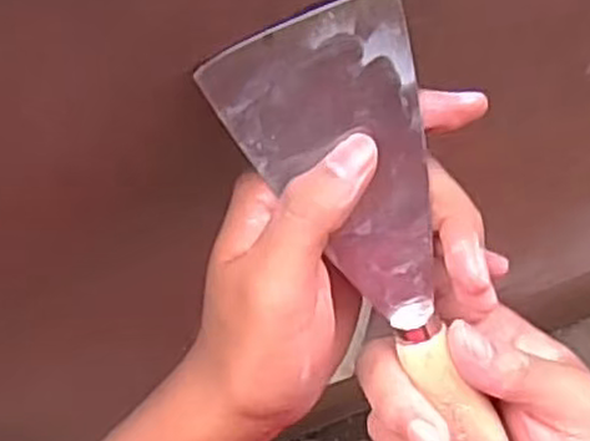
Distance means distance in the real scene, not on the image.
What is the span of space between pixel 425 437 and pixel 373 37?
0.455 ft

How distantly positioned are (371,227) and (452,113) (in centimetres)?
5.0

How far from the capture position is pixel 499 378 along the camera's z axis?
30.7cm

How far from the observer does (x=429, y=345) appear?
1.012ft

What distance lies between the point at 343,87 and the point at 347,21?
0.022 m

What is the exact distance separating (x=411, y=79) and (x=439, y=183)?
4.0cm

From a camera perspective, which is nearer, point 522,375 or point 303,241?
point 303,241

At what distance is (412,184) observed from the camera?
29.4 centimetres

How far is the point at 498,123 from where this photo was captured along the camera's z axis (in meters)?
0.426

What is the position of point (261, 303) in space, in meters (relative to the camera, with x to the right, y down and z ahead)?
(-0.011, 0.028, 0.279)

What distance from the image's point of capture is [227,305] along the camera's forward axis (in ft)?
0.951

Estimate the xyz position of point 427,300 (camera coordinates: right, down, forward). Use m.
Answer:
(0.049, 0.030, 0.311)

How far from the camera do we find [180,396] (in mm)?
315

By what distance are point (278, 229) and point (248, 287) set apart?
2.3cm

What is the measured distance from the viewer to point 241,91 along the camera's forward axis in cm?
28.1

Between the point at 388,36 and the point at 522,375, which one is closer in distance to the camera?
the point at 388,36

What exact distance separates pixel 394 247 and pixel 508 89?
0.140 metres

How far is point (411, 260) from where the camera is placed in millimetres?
305

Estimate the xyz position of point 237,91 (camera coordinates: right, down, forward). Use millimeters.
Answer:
(-20, -44, 281)

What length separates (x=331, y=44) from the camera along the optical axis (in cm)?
27.5

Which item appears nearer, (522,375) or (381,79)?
(381,79)
